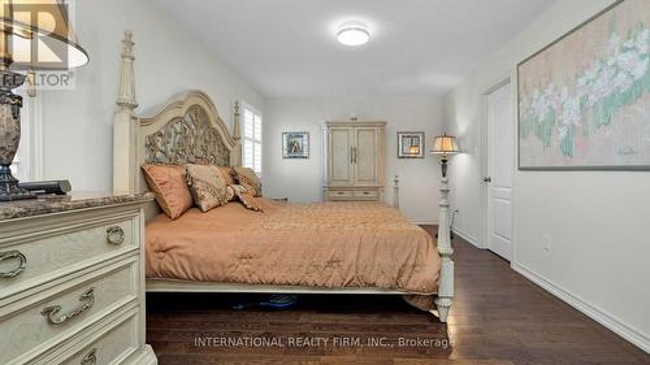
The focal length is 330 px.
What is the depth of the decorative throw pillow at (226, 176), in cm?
332.4
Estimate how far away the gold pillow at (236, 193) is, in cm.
292.6
